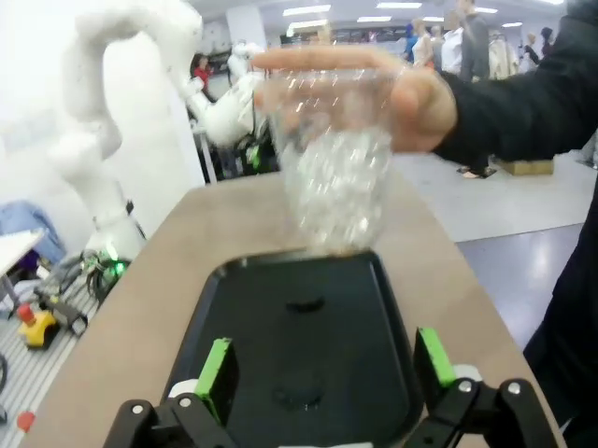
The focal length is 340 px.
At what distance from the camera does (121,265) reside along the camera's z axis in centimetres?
75.1

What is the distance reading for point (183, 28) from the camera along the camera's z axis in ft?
1.809

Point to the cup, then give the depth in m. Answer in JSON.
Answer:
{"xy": [336, 159], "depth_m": 0.165}

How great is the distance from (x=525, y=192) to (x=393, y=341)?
2881mm

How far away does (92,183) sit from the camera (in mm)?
672

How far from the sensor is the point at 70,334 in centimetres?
59.5

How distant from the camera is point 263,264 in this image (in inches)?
20.99

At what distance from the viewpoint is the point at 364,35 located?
510.1 cm

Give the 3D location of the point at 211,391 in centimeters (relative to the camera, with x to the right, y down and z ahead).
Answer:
(-3.0, 5.4, 10.4)

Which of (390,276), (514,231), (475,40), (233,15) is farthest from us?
(233,15)

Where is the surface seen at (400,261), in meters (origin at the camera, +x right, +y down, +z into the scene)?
(0.154, 0.041, 0.491)

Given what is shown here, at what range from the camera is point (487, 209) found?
229.4 cm

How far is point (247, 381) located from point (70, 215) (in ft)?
7.103

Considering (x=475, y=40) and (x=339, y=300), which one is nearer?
(x=339, y=300)

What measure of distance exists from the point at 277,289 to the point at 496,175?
3.139 metres

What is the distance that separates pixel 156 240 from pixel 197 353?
36.8 cm

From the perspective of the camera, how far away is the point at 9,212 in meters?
1.728

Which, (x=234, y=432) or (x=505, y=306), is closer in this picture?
(x=234, y=432)
